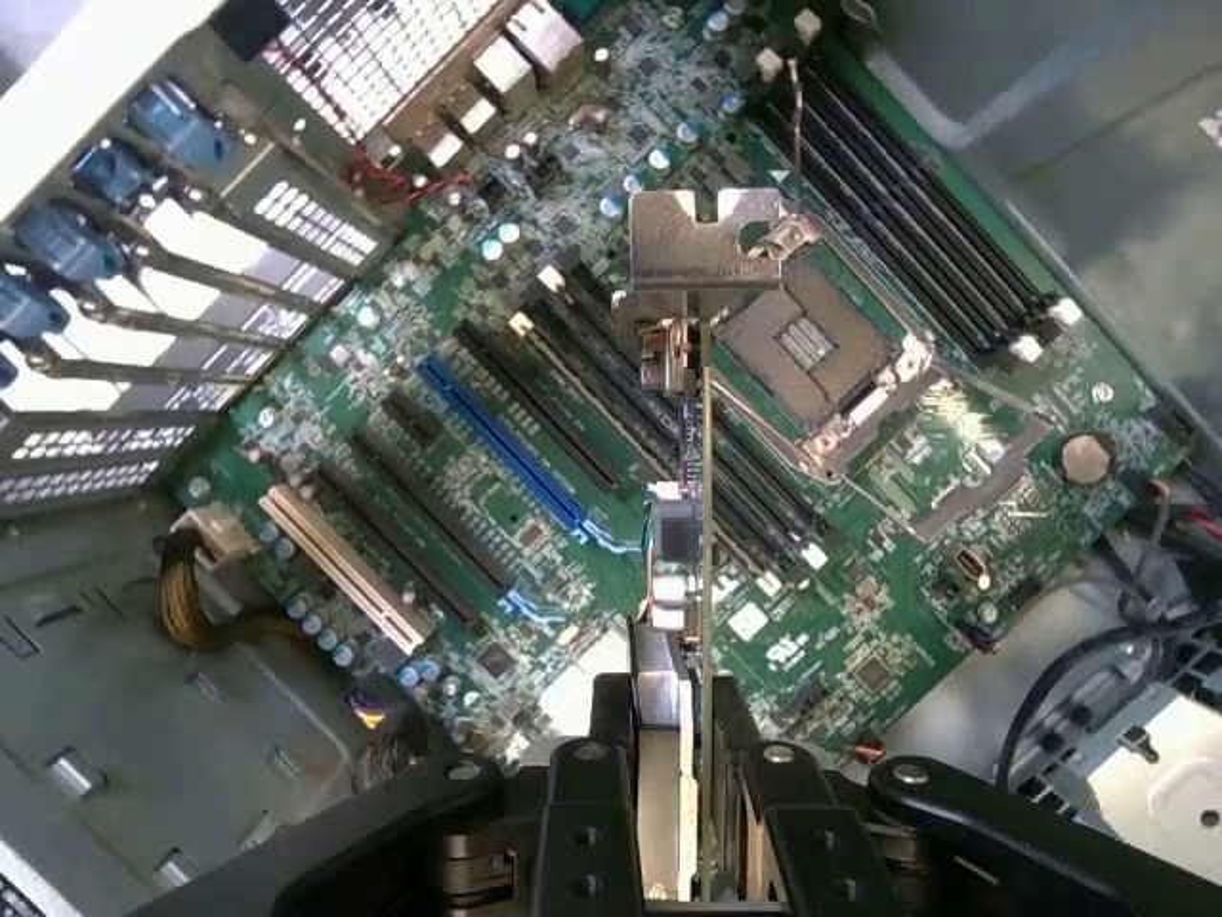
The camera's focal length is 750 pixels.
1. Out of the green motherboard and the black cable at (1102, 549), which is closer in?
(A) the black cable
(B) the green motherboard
(B)
